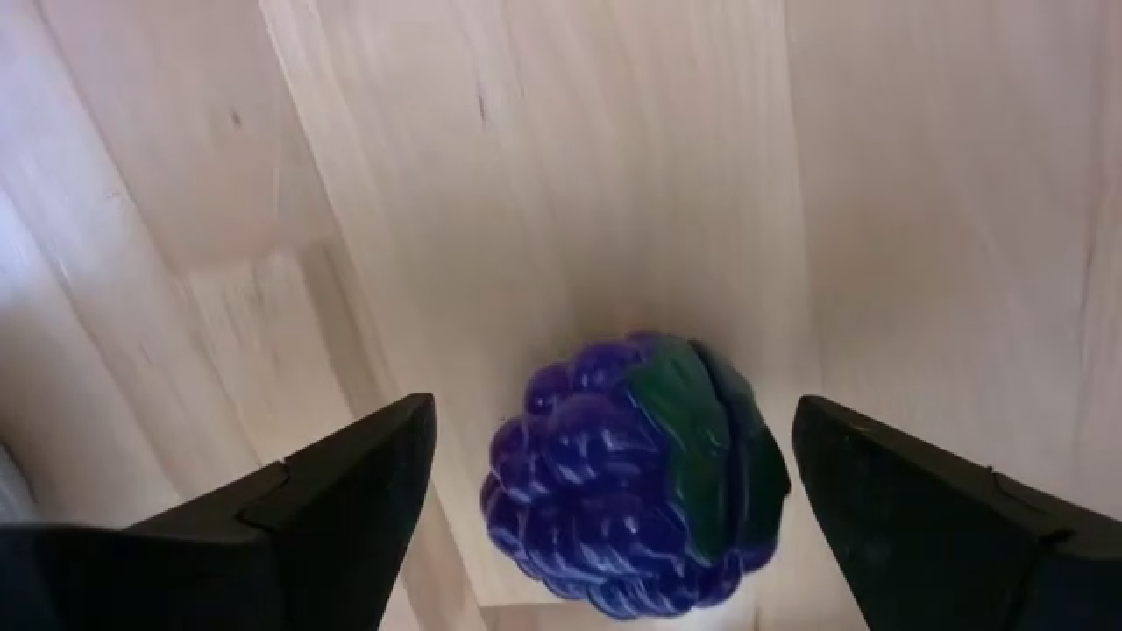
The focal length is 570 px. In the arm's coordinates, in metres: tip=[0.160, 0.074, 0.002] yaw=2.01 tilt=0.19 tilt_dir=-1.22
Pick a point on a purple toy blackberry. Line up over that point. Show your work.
Purple toy blackberry: at (633, 474)
Spot straight below the gripper: (618, 420)
Error right in the picture ≈ 0.004 m
Error up in the picture ≈ 0.006 m, ignoring height (the point only appears below the landing spot because of the viewpoint)
Picture right, in the arm's axes = (cos(yaw), sin(yaw)) = (cos(2.01), sin(2.01)) = (-0.425, 0.905)
Picture up, in the arm's axes = (-sin(yaw), cos(yaw)) = (-0.905, -0.425)
Move = error right * picture right + error up * picture up = 0.004 * (-0.425, 0.905) + 0.006 * (-0.905, -0.425) = (-0.007, 0.001) m
Goal = tip + move = (0.160, 0.074) + (-0.007, 0.001) = (0.153, 0.075) m
Distance to move = sqrt((-0.007)^2 + 0.001^2) = 0.007 m
Lined up before moving (within 0.02 m)? 0.007 < 0.02, so yes
